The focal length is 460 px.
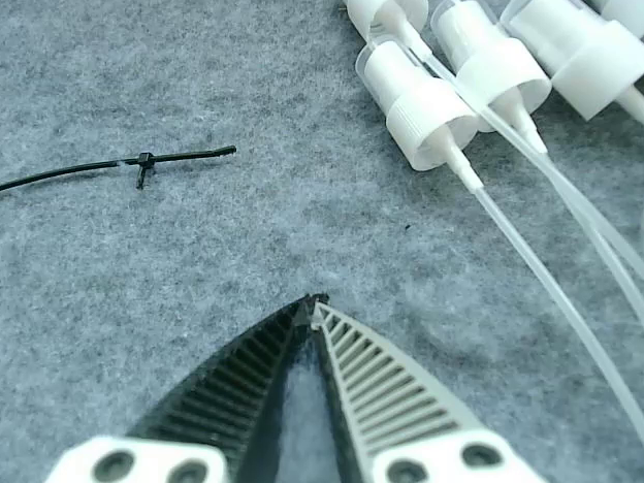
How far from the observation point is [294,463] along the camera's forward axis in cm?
13.3

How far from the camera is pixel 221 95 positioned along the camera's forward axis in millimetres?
177

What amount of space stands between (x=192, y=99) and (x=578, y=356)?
156 millimetres

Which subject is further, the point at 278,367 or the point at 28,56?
the point at 28,56

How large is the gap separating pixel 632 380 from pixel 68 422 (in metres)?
0.168

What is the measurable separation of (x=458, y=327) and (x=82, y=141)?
0.515 feet

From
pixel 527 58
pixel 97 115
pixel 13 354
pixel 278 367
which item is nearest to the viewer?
pixel 278 367

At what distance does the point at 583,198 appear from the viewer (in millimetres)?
136

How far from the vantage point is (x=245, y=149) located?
16.8 cm

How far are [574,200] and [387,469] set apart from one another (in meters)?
0.103

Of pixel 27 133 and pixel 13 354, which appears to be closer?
pixel 13 354

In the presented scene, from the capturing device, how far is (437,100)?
135 mm

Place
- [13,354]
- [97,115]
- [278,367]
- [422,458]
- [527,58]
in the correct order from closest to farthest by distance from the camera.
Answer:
[422,458], [278,367], [527,58], [13,354], [97,115]

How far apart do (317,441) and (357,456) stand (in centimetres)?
6.0

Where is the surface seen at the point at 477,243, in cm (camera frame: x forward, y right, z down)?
(14.1, 4.7, 0.0)

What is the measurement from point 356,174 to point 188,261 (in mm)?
64

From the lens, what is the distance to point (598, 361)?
12.5 centimetres

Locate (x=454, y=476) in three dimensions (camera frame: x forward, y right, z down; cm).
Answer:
(7.0, 2.0, 3.5)

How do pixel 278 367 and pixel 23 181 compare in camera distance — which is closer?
pixel 278 367

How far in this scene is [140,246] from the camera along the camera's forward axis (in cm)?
16.5

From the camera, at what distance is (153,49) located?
191 millimetres

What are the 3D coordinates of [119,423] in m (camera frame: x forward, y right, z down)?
(0.148, -0.064, 0.058)

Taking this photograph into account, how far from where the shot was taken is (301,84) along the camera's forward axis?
171mm
